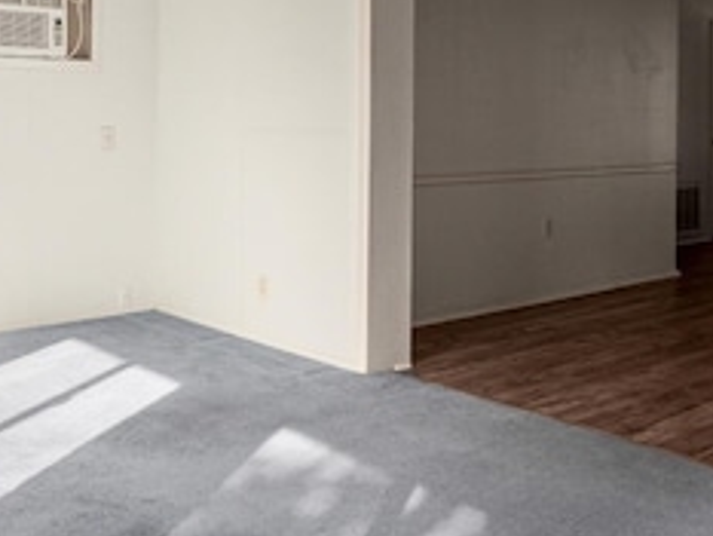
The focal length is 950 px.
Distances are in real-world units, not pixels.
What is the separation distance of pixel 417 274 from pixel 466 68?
125 centimetres

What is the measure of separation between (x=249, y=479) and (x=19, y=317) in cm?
257

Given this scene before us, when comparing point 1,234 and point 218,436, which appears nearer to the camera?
point 218,436

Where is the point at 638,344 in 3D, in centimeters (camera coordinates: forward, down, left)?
(516, 37, -145)

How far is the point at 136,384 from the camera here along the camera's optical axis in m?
4.22

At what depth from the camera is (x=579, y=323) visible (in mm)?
5659

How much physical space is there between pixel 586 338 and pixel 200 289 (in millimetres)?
2119

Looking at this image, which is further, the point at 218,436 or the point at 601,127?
the point at 601,127

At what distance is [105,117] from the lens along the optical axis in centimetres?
539

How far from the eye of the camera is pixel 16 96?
16.5ft

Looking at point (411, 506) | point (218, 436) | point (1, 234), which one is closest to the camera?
point (411, 506)

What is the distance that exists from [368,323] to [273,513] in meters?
1.58

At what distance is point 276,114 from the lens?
4.74 m

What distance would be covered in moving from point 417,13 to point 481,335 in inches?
72.1

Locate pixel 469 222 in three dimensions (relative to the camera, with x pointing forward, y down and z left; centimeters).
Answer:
(572, -30, -66)

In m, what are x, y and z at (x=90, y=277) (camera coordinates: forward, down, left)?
(5.47, 0.04, 1.54)

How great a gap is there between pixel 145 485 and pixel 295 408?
0.92m

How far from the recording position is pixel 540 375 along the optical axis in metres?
4.56

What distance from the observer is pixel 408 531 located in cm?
283

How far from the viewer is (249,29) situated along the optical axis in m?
4.85

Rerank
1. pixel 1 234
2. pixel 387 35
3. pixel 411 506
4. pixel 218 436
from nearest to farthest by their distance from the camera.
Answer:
1. pixel 411 506
2. pixel 218 436
3. pixel 387 35
4. pixel 1 234

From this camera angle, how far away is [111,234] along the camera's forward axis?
5521mm
